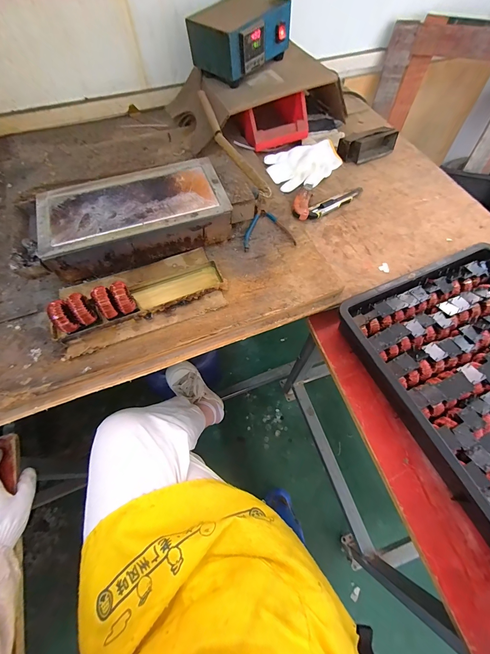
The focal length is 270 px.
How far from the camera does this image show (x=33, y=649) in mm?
765

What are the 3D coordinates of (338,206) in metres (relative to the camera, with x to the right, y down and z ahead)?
(0.222, -0.286, 0.637)

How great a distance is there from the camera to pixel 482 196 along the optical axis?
3.546 feet

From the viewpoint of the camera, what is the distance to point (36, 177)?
64.5 centimetres

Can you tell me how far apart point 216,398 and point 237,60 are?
2.863 feet

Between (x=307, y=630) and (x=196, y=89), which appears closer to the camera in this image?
(x=307, y=630)

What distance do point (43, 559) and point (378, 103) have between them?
77.81 inches

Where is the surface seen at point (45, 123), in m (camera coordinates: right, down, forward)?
(-0.523, -0.534, 0.704)

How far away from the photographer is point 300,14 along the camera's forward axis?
29.20 inches

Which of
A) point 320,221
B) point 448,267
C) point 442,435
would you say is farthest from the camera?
point 320,221

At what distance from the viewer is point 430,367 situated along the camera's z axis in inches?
18.19

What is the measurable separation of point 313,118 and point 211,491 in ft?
3.190

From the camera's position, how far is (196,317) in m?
0.484

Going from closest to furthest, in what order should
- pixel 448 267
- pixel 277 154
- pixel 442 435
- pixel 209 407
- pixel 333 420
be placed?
pixel 442 435, pixel 448 267, pixel 277 154, pixel 209 407, pixel 333 420

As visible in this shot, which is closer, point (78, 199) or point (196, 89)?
point (78, 199)

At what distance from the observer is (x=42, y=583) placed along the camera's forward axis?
0.870 metres

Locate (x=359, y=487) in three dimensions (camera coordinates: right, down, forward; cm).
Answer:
(43.1, 60.3, 100.9)

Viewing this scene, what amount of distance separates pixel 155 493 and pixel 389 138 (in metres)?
0.975

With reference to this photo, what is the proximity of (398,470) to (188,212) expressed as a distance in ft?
1.854

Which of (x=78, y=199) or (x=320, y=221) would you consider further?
(x=320, y=221)

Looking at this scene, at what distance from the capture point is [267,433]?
1.098 m

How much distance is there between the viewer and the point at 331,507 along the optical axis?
3.269ft

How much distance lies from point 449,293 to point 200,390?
66.0 cm
